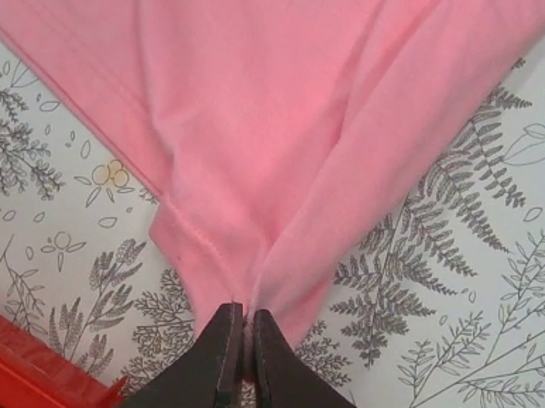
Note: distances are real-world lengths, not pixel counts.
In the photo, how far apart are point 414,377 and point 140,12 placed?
21.1 cm

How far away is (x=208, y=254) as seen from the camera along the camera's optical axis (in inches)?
9.35

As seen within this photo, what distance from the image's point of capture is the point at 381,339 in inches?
10.03

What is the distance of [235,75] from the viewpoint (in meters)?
0.257

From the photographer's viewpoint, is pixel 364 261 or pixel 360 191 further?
pixel 364 261

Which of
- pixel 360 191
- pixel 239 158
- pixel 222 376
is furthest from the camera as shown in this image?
pixel 239 158

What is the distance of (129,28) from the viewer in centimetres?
26.7

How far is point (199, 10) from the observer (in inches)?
10.29

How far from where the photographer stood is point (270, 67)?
0.258 meters

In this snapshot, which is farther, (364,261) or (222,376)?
(364,261)

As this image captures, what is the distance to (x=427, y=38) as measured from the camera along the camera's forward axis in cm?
23.7

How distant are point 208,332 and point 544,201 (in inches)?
7.72

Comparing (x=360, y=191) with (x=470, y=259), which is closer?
(x=360, y=191)

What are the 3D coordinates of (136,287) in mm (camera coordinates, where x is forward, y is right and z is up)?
(260, -65, -40)

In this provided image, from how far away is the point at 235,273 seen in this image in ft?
0.778

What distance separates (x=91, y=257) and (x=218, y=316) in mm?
149

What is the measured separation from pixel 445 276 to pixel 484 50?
0.099 meters

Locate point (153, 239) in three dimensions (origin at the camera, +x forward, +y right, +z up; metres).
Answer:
(0.257, -0.056, -0.017)

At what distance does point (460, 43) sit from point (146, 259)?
167mm

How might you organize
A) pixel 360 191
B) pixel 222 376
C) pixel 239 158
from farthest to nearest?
pixel 239 158
pixel 360 191
pixel 222 376

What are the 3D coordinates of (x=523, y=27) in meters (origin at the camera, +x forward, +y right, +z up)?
(0.244, 0.106, 0.074)

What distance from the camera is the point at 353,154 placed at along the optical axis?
8.99 inches

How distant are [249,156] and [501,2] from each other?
0.124 meters
